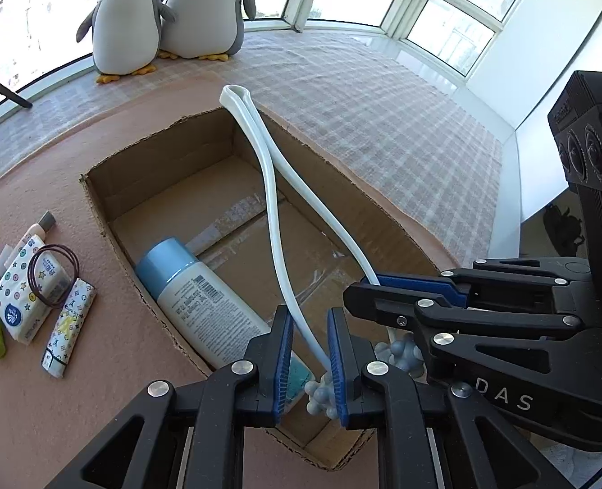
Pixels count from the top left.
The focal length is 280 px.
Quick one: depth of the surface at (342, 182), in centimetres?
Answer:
22.5
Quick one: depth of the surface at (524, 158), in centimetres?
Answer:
66.8
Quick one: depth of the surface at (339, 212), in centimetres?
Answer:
24.1
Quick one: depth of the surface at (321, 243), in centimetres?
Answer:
25.7
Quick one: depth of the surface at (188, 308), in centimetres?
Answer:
16.5
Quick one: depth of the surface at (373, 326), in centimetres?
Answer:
22.5
